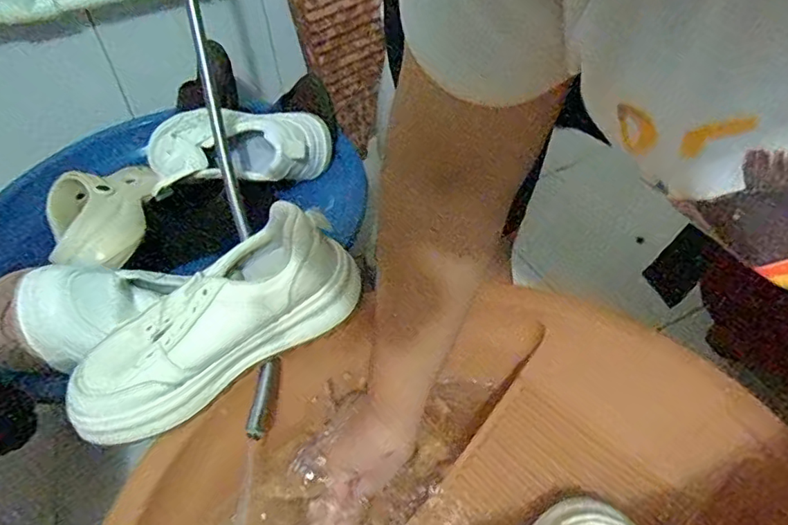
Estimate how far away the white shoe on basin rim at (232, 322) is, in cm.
43.6
